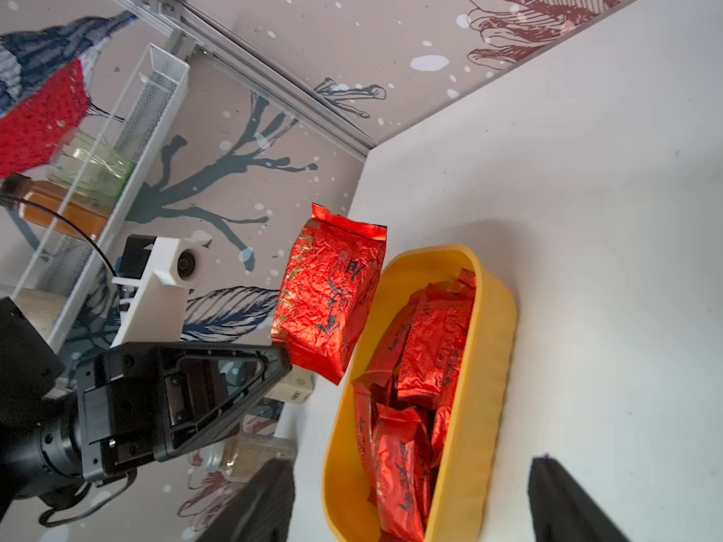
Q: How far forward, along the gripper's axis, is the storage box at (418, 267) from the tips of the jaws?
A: Approx. 28.2 cm.
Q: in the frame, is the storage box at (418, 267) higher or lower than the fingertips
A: Higher.
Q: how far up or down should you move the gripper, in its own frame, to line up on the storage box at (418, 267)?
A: 8.7 cm down.
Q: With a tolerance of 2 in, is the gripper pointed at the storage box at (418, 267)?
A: no
